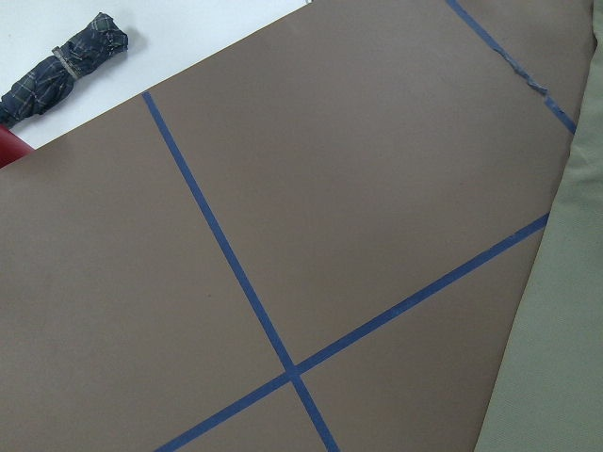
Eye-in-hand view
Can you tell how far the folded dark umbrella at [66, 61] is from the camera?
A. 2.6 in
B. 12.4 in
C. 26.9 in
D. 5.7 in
C
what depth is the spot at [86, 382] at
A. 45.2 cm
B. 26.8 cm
A
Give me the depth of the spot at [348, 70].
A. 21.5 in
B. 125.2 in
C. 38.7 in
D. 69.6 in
A
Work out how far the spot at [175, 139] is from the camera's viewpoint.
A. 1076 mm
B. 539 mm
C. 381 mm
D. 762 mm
B
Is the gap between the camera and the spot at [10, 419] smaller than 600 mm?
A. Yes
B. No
A
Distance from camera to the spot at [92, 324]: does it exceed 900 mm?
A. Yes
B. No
B
